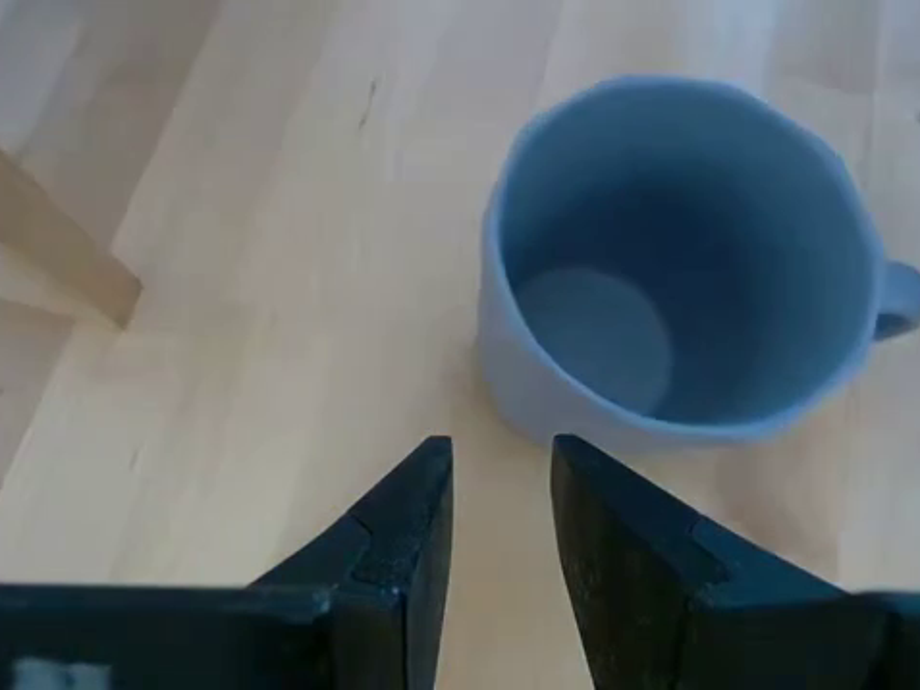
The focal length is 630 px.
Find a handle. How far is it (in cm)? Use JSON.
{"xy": [905, 288], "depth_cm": 16.2}
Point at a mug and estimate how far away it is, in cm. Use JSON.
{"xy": [695, 291], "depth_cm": 21.0}
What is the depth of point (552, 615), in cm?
20.8
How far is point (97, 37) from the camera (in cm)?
25.9
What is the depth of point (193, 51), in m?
0.260
